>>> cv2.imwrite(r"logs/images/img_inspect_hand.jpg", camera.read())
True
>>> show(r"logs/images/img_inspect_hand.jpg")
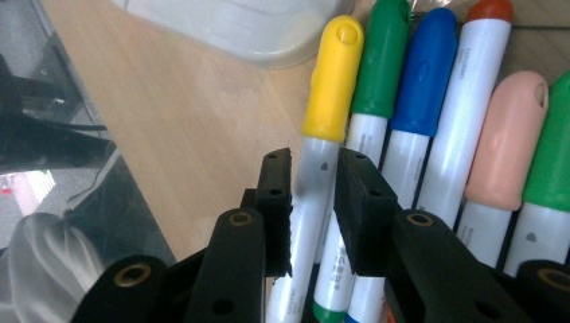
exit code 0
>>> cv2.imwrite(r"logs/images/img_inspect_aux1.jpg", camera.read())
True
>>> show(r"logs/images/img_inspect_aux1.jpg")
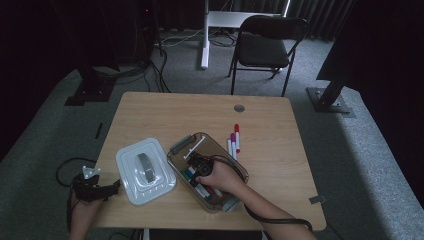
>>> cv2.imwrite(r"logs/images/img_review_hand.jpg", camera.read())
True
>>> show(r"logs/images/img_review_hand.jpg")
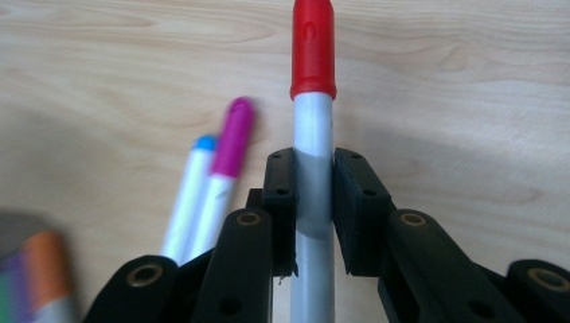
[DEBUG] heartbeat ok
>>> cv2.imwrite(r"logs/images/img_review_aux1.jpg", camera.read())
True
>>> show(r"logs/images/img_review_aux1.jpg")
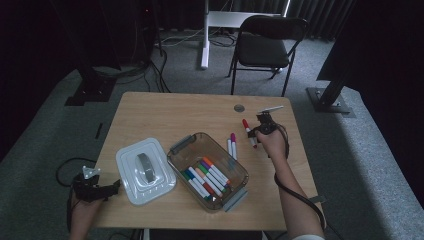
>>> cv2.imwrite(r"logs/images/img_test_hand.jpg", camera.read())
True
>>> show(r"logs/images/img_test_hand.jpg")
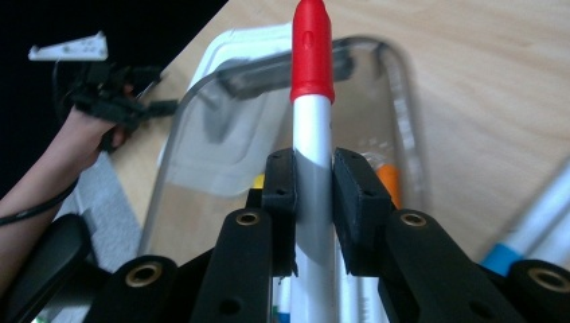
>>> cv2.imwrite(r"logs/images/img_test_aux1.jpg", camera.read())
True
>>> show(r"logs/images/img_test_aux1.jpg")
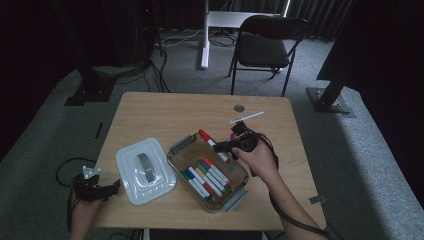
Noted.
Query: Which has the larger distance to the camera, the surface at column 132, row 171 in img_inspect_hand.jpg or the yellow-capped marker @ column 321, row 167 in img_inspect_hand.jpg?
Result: The farther one is the surface at column 132, row 171 in img_inspect_hand.jpg.
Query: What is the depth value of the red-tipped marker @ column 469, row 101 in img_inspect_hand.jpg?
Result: Looks like 4.1 inches.
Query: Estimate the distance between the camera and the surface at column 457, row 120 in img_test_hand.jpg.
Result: About 10.1 inches from the camera.
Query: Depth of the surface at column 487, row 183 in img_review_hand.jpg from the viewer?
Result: That's 5.4 inches.
